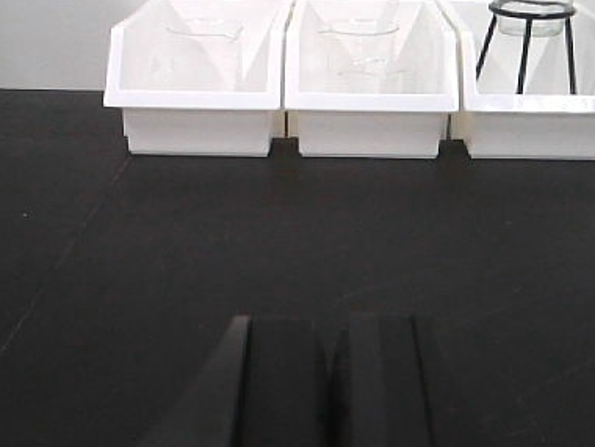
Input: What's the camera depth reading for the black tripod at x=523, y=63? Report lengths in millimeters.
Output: 687
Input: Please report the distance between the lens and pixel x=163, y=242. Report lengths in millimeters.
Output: 556
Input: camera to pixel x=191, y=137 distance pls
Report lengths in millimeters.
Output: 700
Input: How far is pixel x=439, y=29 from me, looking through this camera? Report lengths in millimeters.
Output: 711
